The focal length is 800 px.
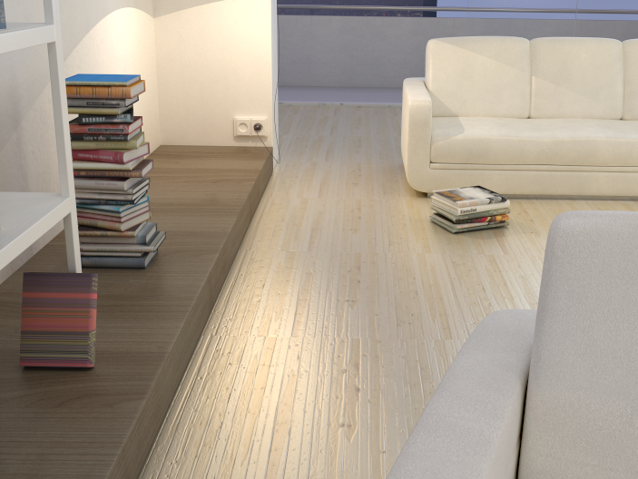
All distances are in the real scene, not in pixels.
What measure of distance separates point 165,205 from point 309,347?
53.9 inches

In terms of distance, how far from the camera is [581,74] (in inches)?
191

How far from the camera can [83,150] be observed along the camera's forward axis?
293 cm

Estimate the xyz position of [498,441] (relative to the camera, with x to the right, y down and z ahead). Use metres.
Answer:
(0.27, 0.30, 1.20)

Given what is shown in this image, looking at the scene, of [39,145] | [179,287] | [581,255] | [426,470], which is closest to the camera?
[426,470]

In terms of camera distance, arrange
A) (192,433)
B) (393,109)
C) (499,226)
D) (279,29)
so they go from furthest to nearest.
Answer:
1. (279,29)
2. (393,109)
3. (499,226)
4. (192,433)

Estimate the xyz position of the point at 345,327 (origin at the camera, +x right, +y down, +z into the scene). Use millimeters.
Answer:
(96, 319, 2920)

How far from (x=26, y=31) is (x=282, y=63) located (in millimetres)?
6785

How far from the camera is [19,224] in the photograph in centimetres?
201

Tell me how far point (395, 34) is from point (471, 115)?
12.3 feet

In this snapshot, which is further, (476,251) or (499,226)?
(499,226)

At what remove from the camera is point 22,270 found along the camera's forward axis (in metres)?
3.01

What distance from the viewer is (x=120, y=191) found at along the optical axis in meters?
2.94

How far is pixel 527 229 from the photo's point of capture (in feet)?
13.2

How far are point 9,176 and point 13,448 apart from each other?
4.26 feet

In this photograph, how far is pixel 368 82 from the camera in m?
8.58

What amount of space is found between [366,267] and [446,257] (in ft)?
1.28

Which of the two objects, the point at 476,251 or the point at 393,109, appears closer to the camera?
the point at 476,251

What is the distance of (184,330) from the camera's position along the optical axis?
258 centimetres

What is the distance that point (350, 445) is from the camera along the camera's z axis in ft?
7.25

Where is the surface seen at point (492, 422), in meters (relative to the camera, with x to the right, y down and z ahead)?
(0.27, 0.28, 1.24)

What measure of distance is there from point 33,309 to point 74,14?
5.71 feet
